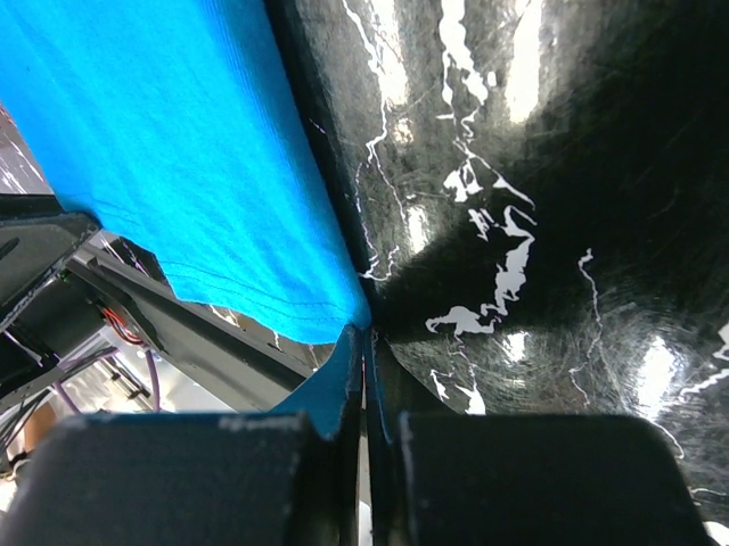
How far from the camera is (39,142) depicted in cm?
20.9

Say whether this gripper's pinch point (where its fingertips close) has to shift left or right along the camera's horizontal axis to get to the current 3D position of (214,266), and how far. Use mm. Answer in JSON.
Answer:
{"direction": "left", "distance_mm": 59}

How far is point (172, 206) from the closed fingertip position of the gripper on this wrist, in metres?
0.09

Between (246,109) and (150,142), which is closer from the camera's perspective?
(246,109)

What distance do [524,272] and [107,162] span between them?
0.569 ft

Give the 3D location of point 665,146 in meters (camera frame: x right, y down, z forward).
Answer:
(0.041, -0.018, 0.061)

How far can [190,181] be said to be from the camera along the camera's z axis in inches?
5.81

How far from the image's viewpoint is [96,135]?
6.85 inches

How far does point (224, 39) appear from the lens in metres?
0.09

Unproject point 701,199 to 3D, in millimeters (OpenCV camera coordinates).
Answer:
(47, -11, 63)

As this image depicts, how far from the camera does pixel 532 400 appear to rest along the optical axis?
120 mm

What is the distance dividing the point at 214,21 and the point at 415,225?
6.0cm

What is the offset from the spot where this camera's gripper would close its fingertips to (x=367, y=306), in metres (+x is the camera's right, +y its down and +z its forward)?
(0.001, -0.011, -0.012)

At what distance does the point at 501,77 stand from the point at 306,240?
0.234 feet

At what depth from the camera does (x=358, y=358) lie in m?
0.11

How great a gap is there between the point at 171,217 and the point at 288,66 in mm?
101

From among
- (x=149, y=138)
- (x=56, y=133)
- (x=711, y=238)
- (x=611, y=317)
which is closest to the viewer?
(x=711, y=238)

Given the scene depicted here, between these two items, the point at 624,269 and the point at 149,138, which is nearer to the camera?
the point at 624,269

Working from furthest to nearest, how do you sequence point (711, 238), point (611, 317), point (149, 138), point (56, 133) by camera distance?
point (56, 133) > point (149, 138) > point (611, 317) > point (711, 238)

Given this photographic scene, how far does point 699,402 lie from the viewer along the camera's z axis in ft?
0.28

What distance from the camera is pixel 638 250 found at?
0.243 feet

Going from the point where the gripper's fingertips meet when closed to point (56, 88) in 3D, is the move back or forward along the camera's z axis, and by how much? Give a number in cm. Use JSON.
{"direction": "forward", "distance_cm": 2.0}

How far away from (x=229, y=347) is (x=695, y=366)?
10.05 inches

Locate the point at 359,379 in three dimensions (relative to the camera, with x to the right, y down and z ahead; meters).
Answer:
(-0.002, 0.023, 0.100)

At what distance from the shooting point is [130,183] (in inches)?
7.09

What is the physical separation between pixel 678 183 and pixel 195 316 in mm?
290

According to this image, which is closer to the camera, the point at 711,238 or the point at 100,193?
the point at 711,238
